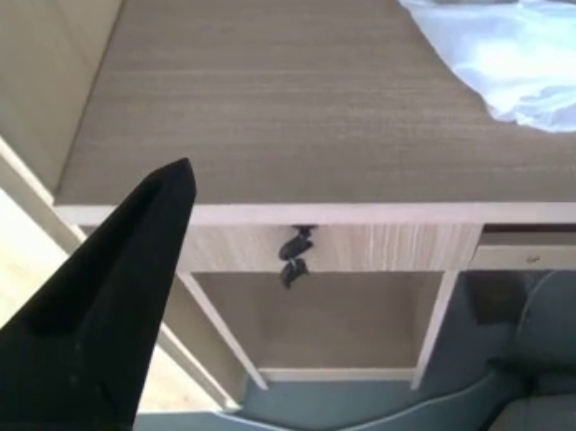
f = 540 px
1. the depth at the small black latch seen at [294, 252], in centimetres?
41.8 centimetres
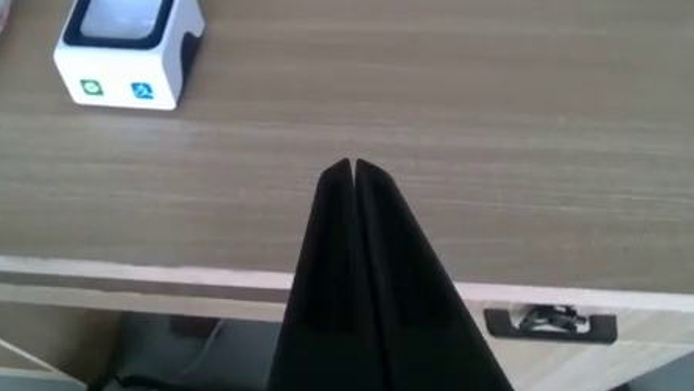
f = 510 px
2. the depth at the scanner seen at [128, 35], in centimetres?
40.5 centimetres
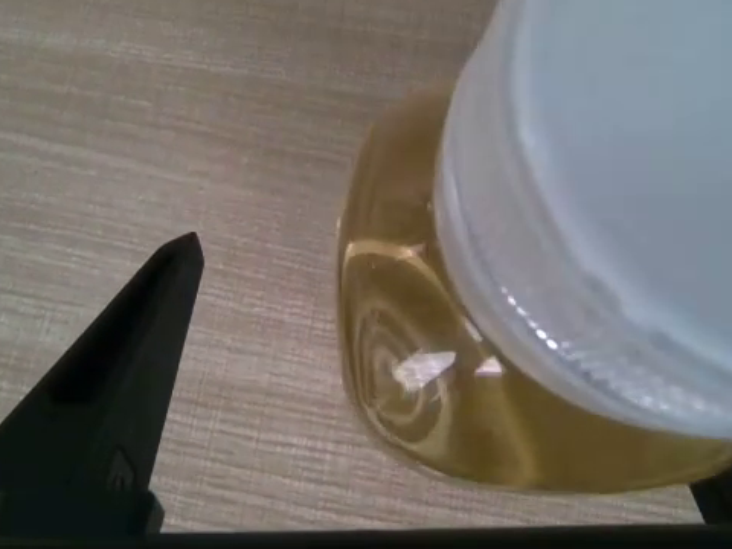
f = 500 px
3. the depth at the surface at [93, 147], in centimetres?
22.6 centimetres
